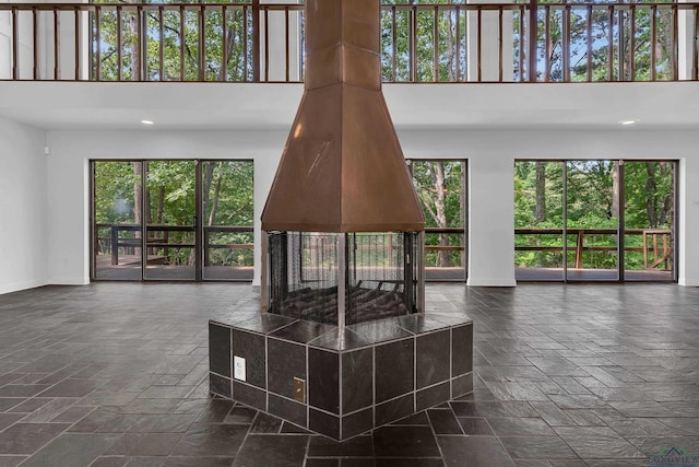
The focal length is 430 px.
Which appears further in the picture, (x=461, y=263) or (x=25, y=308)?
(x=461, y=263)

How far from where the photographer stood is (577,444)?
1.99m

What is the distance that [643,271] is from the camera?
7141mm

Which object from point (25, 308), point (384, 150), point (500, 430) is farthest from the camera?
point (25, 308)

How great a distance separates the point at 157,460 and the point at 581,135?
709 centimetres

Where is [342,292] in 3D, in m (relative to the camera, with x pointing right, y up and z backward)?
(-0.04, -0.33, -2.38)

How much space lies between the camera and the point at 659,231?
7074 mm

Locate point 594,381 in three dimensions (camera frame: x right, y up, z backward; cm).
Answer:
(157, -94, -275)

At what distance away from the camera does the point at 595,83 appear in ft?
16.9

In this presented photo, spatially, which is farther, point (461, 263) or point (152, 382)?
point (461, 263)

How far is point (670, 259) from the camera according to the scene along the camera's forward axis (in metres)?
7.06

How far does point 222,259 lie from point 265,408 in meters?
4.96

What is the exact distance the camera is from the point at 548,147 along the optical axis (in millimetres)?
6781

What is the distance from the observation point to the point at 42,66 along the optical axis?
6734mm

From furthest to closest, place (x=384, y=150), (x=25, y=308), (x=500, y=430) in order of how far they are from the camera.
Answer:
(x=25, y=308) → (x=384, y=150) → (x=500, y=430)

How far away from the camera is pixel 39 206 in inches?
262

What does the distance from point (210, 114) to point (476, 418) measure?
4829mm

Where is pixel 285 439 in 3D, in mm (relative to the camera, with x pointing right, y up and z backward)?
(-305, -979, -2053)

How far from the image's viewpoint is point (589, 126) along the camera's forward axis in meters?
6.36

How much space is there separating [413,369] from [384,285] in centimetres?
81

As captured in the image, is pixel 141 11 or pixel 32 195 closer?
pixel 141 11

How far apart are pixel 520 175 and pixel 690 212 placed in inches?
104

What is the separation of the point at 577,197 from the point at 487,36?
295cm
